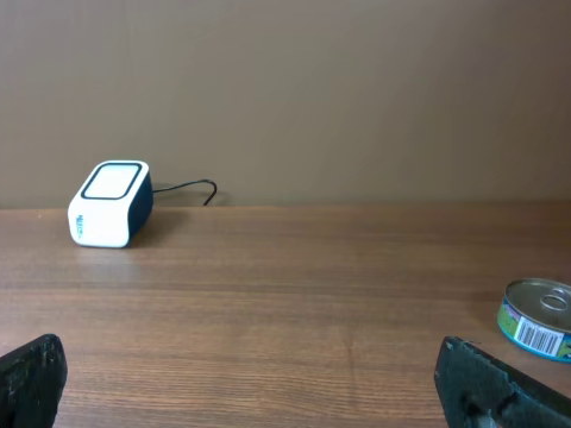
[request] fingers to the green tin can @ (552,320) how far
(Unit: millimetres)
[reply] 353
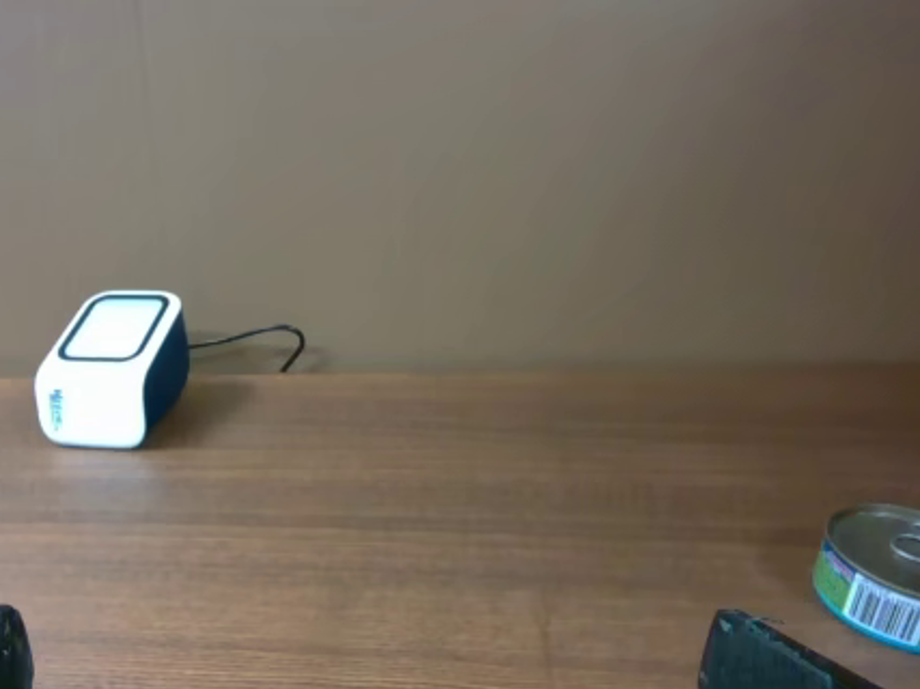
[request] fingers to the can how far
(Unit: millimetres)
[reply] 352
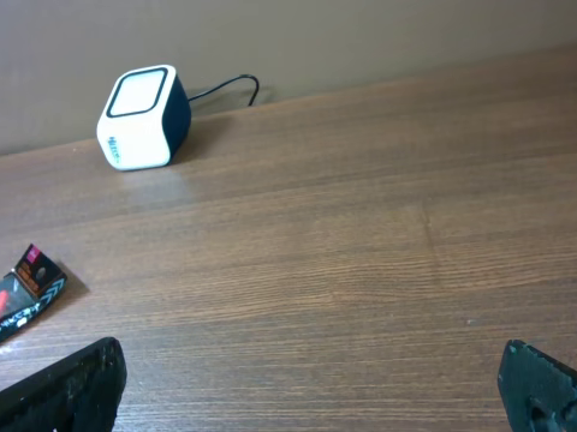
[request] fingers to the scanner @ (143,118) how far
(Unit: millimetres)
[reply] 439
